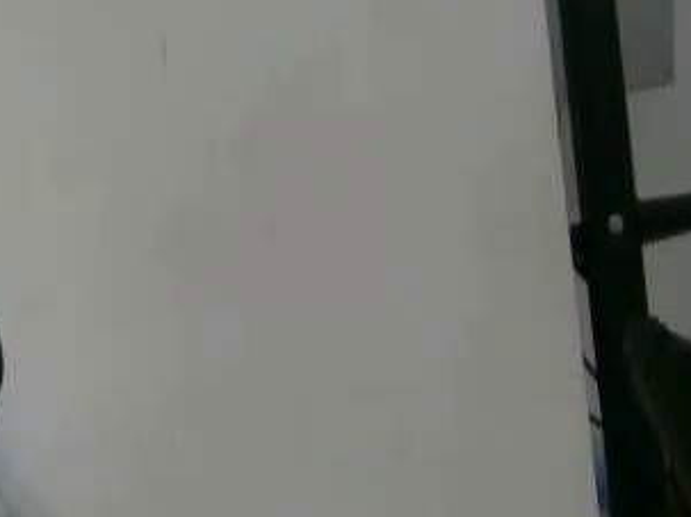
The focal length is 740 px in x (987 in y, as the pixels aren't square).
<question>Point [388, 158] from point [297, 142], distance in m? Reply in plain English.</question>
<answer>That's roughly 0.06 meters.</answer>
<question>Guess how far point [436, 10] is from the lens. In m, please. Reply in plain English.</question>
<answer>0.50 meters.</answer>
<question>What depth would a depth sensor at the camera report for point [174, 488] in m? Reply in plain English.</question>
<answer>About 0.48 meters.</answer>
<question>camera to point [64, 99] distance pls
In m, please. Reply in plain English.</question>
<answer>Roughly 0.50 meters.</answer>
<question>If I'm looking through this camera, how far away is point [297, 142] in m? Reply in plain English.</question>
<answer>Its depth is about 0.50 meters.</answer>
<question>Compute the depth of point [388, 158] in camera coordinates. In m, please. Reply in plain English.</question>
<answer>Its depth is about 0.50 meters.</answer>
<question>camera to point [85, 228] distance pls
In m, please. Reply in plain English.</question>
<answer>Estimated at 0.50 meters.</answer>
